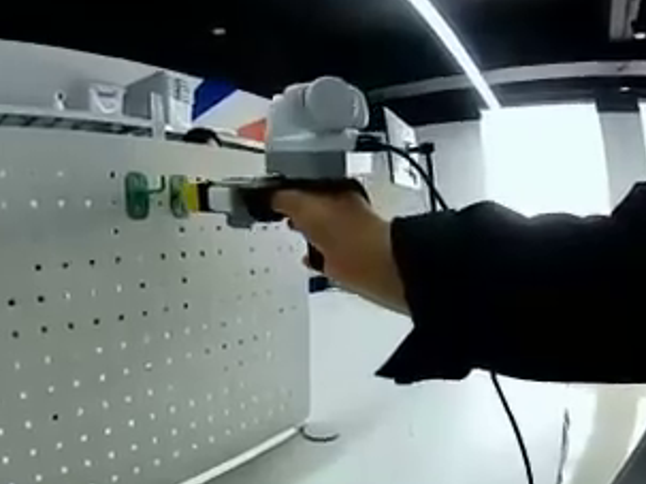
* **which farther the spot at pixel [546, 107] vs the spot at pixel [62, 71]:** the spot at pixel [546, 107]
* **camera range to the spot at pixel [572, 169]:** 16ft
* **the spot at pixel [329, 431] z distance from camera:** 2ft
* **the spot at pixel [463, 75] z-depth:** 16ft
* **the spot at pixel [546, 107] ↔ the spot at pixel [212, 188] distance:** 19ft
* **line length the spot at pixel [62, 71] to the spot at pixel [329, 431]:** 10ft
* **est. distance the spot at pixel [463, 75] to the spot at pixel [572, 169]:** 6ft
